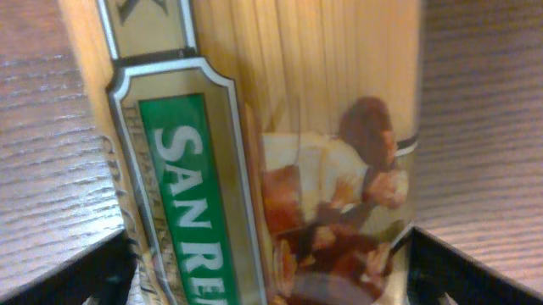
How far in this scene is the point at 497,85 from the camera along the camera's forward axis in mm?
91

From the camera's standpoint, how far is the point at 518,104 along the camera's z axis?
94mm

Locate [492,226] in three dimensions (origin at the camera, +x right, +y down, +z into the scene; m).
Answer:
(0.088, 0.030, 0.107)

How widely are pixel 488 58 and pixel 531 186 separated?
5.4cm

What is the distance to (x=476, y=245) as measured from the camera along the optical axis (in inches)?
4.31

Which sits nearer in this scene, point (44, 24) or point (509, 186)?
point (44, 24)

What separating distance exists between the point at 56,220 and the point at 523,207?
174 mm

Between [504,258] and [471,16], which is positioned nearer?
[471,16]

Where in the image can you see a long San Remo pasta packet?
[280, 144]

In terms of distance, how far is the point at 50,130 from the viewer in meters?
0.087

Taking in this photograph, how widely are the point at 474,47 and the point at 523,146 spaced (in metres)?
0.042

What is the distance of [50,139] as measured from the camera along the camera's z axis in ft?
0.289

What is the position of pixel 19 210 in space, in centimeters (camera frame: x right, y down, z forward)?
(-8.6, 2.1, 9.4)

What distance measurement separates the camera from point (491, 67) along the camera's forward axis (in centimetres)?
9.0

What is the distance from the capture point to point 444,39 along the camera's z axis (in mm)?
86

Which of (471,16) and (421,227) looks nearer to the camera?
(471,16)

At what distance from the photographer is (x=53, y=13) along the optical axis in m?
0.078

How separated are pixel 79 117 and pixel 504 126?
14.3cm
